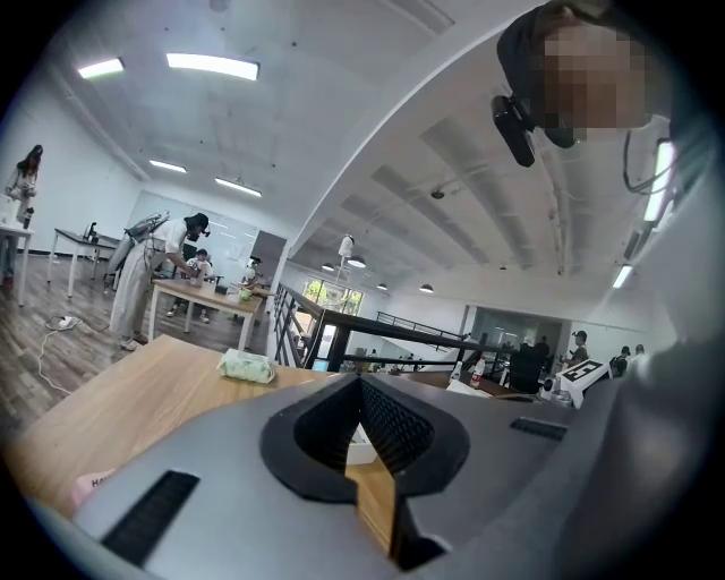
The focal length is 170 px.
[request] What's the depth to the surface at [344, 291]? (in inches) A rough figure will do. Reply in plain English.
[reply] From the viewpoint of this photo, the surface at [344, 291] is 228 inches away.
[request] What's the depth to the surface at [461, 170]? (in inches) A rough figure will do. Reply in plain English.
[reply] From the viewpoint of this photo, the surface at [461, 170] is 86 inches away.
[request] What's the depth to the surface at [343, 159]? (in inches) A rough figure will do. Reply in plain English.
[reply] From the viewpoint of this photo, the surface at [343, 159] is 112 inches away.
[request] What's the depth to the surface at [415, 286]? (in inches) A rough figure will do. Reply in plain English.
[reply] From the viewpoint of this photo, the surface at [415, 286] is 238 inches away.
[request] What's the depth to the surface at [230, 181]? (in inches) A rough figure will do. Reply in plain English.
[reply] From the viewpoint of this photo, the surface at [230, 181] is 113 inches away.
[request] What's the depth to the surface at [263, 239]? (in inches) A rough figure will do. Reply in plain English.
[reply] From the viewpoint of this photo, the surface at [263, 239] is 173 inches away.
